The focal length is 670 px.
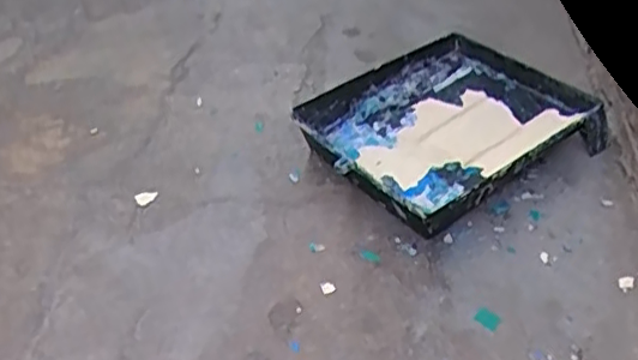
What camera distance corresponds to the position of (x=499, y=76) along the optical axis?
3.699 ft

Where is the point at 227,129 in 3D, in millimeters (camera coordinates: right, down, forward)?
(-162, -90, 1191)

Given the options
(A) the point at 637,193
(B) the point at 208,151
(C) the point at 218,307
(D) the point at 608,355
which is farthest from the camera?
(B) the point at 208,151

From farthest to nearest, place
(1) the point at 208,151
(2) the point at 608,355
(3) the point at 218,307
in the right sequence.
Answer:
(1) the point at 208,151
(3) the point at 218,307
(2) the point at 608,355

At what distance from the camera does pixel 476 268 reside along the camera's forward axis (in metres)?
0.839

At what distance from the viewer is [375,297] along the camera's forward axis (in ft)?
2.661

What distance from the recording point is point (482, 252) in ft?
2.822

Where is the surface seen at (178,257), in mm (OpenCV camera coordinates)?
(-185, 101, 884)

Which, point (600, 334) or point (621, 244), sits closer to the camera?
point (600, 334)

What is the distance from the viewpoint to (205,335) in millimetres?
766

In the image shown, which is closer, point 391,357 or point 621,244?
point 391,357

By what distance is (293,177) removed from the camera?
40.92 inches

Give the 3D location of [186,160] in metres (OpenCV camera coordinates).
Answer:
(-0.219, -0.033, 1.111)

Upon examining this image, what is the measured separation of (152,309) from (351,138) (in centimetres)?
44.1

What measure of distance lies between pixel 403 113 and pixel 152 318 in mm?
542

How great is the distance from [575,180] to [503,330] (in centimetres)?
30.2

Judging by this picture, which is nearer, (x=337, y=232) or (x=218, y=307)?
(x=218, y=307)

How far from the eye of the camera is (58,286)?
84.9 centimetres

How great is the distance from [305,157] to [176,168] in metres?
0.208

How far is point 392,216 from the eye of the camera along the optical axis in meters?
0.930

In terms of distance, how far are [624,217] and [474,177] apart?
0.660 ft

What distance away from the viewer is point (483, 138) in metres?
1.027

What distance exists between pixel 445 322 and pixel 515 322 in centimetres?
7.8
